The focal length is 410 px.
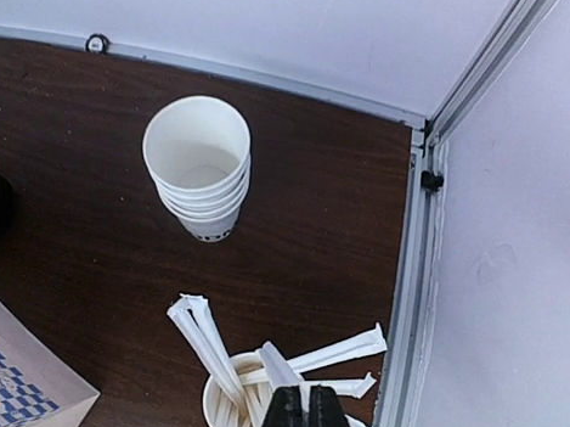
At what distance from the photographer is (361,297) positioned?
0.472 m

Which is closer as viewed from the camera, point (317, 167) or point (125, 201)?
point (125, 201)

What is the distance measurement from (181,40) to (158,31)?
3.8cm

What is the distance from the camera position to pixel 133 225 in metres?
0.473

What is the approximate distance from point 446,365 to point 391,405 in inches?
3.48

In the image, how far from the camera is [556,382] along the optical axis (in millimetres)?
244

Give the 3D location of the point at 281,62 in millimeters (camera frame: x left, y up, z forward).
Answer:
(6, 213, 559)

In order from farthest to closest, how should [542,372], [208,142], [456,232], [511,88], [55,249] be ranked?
[456,232] > [55,249] > [511,88] > [208,142] > [542,372]

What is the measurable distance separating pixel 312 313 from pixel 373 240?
0.118 m

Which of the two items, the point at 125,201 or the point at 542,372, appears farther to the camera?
the point at 125,201

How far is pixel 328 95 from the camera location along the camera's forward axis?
58.2 cm

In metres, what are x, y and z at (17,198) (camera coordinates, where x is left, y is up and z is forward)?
(0.352, 0.014, 0.465)

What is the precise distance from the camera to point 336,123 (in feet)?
1.819

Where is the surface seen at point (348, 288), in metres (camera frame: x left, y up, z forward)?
(-0.073, -0.089, 0.475)

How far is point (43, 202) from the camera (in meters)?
0.468

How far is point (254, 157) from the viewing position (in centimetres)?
52.3

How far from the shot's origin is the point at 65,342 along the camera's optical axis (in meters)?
0.415

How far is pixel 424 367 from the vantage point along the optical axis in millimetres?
475

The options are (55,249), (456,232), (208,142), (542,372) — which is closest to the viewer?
(542,372)

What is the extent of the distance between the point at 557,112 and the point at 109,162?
0.512m

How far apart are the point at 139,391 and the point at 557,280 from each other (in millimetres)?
422

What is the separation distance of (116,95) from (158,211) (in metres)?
0.191

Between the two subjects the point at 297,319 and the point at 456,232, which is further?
the point at 456,232
